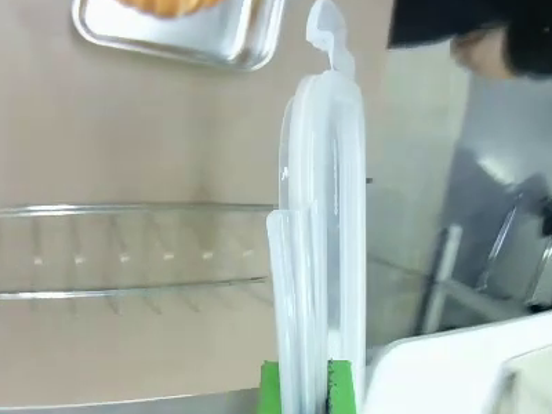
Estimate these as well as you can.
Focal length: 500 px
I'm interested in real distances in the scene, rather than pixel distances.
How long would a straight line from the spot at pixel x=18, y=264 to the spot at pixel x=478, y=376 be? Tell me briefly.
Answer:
Approximately 80.2 cm.
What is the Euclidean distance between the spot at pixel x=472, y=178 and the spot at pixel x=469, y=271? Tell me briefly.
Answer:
The distance is about 42.8 cm.
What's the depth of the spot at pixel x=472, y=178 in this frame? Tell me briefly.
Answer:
Its depth is about 193.0 cm.
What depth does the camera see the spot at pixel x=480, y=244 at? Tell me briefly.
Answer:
That's 206.5 cm.
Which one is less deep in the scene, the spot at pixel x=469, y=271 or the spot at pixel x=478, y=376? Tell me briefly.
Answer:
The spot at pixel x=478, y=376 is closer.
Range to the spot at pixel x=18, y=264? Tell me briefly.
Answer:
The depth is 44.5 cm.
